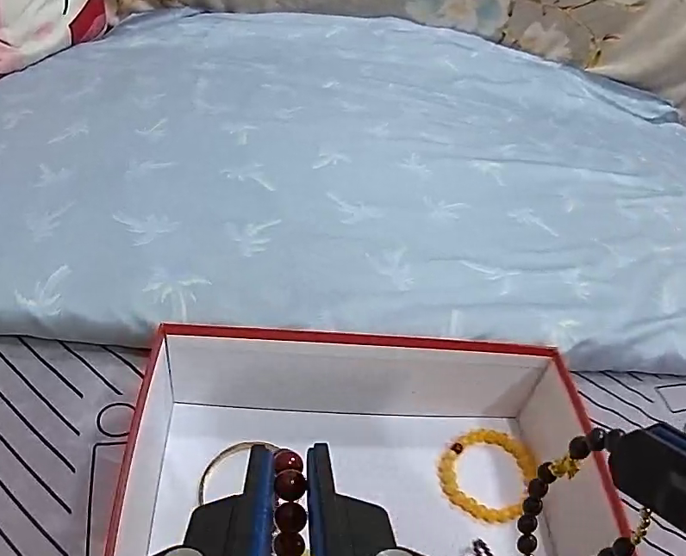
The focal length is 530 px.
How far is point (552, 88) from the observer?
90.2 cm

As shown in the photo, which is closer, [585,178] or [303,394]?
[303,394]

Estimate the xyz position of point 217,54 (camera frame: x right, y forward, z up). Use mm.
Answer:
(-181, 736, 341)

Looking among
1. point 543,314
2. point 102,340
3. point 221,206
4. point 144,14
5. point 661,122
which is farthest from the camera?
point 661,122

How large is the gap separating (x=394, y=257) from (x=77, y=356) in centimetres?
23.3

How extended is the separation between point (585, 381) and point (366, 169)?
0.273m

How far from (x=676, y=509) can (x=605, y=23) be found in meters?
1.126

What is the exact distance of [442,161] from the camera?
547 mm

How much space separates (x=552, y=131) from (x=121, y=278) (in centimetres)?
65.4

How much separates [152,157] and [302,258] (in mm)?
193

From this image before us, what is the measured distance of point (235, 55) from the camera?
0.740 metres

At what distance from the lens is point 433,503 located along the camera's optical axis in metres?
0.272

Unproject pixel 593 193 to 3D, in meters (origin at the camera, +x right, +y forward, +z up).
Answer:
(0.298, 0.577, 0.104)

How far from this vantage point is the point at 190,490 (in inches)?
10.02

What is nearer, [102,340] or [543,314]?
[102,340]

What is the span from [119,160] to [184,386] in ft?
0.834

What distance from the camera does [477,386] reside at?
0.308 m

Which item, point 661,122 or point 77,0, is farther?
point 661,122

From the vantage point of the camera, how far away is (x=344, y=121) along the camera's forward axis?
0.588 metres

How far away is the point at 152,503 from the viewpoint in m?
0.237

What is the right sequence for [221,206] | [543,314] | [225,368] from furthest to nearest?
[221,206], [543,314], [225,368]

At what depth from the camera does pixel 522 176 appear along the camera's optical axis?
0.562 m

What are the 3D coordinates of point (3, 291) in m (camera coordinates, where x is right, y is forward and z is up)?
(-0.220, 0.295, -0.005)
